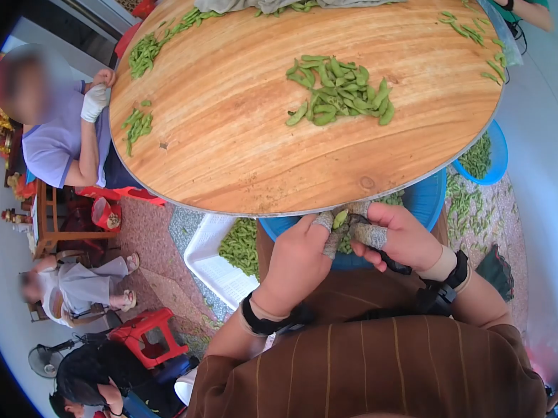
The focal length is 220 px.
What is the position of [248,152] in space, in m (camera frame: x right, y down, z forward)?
(-0.047, -0.084, 0.322)

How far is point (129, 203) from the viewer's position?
142.2 cm

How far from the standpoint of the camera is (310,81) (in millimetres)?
292

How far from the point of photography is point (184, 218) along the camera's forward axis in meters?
1.27

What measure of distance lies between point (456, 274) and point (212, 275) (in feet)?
2.91

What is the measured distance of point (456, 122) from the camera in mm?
236

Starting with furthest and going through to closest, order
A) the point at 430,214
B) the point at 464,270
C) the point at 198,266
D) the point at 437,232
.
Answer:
the point at 198,266 > the point at 437,232 > the point at 430,214 > the point at 464,270

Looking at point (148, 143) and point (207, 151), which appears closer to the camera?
point (207, 151)

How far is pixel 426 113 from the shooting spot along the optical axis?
0.821 ft

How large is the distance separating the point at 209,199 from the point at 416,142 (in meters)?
0.32

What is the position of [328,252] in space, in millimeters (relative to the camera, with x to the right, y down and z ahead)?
(59, 53, 259)

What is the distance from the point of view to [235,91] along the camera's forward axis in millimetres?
335

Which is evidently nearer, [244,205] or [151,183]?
[244,205]

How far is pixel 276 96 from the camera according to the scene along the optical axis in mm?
314

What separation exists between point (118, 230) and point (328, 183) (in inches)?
72.07

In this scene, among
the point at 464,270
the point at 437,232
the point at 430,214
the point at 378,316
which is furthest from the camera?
the point at 437,232

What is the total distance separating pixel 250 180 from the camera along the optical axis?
31.9cm

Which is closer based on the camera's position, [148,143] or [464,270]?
[464,270]

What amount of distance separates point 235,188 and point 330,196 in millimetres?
141

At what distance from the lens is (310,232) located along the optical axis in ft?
0.82

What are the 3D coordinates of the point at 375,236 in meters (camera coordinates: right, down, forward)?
(0.107, 0.031, 0.226)

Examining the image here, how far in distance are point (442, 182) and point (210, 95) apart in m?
0.49

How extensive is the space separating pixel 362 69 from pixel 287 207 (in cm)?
24.5
